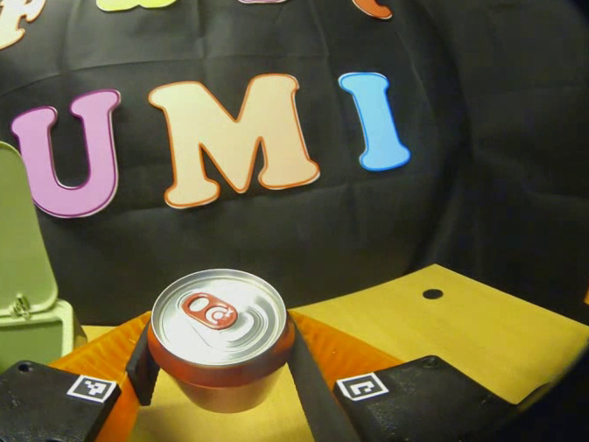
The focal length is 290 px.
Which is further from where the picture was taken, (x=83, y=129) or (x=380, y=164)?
(x=380, y=164)

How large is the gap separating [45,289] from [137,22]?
2.270ft

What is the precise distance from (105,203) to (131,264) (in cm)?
16.4

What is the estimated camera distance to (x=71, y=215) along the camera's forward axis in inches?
17.99

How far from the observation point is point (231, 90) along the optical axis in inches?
21.31

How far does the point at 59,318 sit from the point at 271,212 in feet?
1.59

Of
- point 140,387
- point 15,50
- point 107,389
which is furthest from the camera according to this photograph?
point 15,50

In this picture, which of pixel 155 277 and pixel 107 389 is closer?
pixel 107 389

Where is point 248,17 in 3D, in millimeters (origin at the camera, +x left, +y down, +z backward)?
(81, -580, -528)

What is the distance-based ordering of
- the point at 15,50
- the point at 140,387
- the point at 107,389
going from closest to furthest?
the point at 107,389 → the point at 140,387 → the point at 15,50

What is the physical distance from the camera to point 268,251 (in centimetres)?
63.7

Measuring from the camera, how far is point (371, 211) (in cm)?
69.1

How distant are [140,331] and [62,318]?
17.6 cm

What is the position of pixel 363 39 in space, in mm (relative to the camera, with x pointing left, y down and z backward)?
(-240, -569, -635)

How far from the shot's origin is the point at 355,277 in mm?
723

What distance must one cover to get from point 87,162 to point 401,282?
826 mm

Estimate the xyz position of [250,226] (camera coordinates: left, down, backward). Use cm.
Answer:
(9.5, 1.4, -60.9)

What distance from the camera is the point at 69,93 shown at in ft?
1.32

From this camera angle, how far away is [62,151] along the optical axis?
425mm

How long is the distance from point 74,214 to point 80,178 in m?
0.09

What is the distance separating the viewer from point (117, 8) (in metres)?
0.40

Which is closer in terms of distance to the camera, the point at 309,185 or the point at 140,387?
the point at 140,387

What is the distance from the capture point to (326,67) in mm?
611
